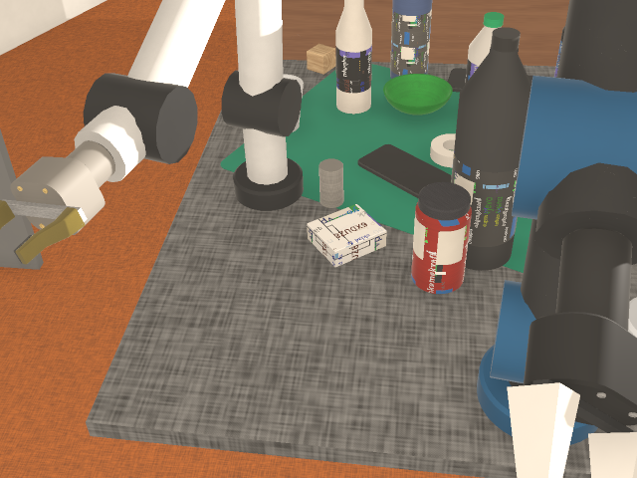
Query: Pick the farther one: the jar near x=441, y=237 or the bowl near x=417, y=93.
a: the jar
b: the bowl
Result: b: the bowl
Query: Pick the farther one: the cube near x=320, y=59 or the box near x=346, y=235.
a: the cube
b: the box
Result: a: the cube
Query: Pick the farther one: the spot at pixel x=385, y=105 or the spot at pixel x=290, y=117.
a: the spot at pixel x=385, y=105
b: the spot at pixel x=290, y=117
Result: a: the spot at pixel x=385, y=105
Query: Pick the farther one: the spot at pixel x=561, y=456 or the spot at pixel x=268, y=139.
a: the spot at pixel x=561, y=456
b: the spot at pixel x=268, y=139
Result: b: the spot at pixel x=268, y=139
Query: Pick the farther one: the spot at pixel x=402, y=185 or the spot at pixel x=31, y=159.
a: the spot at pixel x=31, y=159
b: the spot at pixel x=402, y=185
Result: a: the spot at pixel x=31, y=159
